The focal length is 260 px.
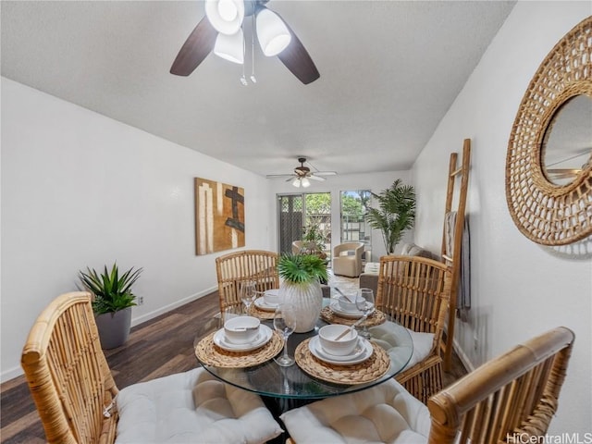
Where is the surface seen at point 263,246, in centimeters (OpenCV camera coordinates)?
(-84, 63, 661)

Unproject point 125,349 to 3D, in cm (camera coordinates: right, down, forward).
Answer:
(-166, 124, 252)

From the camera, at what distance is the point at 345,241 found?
258 inches

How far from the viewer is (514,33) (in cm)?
140

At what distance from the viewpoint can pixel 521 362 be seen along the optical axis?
451 mm

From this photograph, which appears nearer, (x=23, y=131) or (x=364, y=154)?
(x=23, y=131)

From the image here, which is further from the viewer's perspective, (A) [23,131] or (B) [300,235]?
(B) [300,235]

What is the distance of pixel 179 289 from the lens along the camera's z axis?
12.5 feet

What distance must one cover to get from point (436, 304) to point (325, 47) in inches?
70.2

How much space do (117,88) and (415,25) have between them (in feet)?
7.72

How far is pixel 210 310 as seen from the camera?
3604 millimetres

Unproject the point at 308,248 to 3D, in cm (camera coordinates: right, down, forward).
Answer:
(27, 58, 566)

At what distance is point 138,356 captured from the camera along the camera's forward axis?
2385 mm

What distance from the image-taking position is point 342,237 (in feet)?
21.6

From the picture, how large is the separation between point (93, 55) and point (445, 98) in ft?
9.42

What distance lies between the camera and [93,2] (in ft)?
4.48

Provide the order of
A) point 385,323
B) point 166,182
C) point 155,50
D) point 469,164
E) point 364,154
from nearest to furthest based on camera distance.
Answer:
1. point 385,323
2. point 155,50
3. point 469,164
4. point 166,182
5. point 364,154

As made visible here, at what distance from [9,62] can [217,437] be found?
2.78 metres

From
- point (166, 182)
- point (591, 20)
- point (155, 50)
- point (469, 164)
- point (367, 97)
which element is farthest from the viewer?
point (166, 182)

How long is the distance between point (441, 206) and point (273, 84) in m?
2.32

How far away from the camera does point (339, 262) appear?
220 inches

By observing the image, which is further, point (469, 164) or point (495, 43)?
point (469, 164)

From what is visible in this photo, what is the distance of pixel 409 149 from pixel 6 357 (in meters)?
5.19
